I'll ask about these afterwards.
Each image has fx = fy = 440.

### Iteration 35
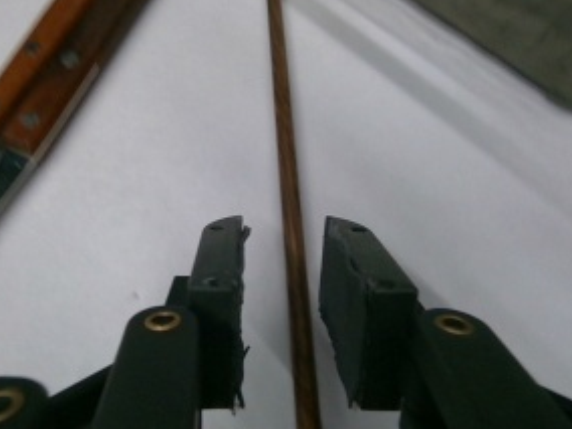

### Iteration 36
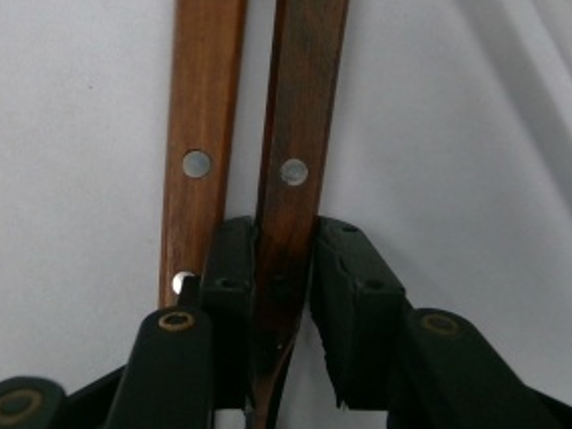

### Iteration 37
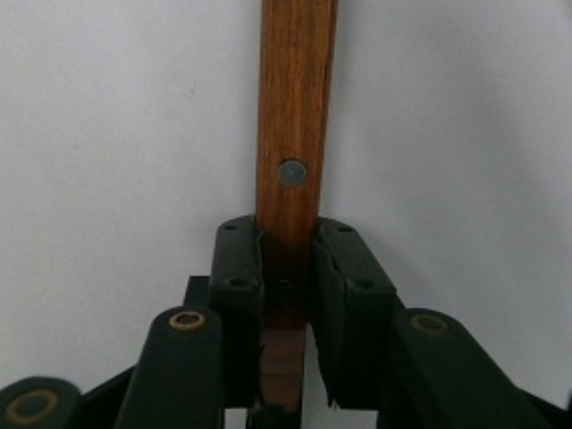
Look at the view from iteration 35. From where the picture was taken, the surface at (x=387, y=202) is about 136 millimeters away.
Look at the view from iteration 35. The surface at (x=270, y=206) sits 135 millimeters from the camera.
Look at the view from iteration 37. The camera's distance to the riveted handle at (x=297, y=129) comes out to 79 millimeters.
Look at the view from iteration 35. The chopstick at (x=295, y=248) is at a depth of 130 millimeters.
